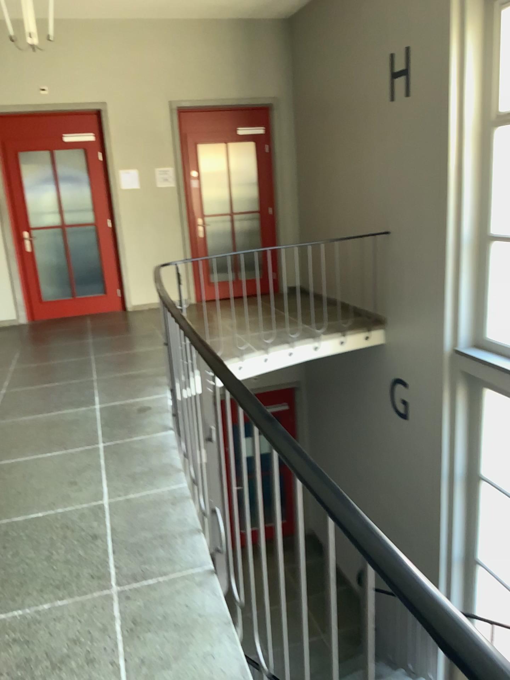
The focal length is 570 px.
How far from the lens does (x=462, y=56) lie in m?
4.22

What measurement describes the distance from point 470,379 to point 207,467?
10.3 ft

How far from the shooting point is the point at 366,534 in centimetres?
84

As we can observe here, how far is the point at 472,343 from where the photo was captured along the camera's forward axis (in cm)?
472

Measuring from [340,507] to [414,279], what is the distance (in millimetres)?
4293

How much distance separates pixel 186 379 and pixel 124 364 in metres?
2.83

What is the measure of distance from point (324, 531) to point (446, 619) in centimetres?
35

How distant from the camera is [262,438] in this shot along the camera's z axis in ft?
4.33

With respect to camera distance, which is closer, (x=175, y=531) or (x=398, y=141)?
(x=175, y=531)

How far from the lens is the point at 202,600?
2045 mm

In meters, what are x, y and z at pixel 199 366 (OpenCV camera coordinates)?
(-0.20, 0.10, 2.05)

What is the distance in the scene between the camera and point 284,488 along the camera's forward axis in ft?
3.99

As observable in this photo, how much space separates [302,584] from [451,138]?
4.03 m

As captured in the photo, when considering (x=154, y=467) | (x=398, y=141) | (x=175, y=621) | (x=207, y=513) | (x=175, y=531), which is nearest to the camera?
(x=175, y=621)

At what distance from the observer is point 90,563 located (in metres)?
2.29

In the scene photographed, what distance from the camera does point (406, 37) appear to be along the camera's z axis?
15.3 feet

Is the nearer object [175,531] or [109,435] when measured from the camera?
[175,531]

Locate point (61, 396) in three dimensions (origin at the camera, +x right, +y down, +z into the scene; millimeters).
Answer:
(-1454, 431, 4254)

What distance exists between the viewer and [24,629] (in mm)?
1954

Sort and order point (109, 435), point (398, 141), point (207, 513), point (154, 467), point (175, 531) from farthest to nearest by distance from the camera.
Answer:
1. point (398, 141)
2. point (109, 435)
3. point (154, 467)
4. point (175, 531)
5. point (207, 513)

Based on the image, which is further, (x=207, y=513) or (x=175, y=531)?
(x=175, y=531)

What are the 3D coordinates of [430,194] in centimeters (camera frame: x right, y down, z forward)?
(142, -117, 465)

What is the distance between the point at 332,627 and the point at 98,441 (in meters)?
2.64
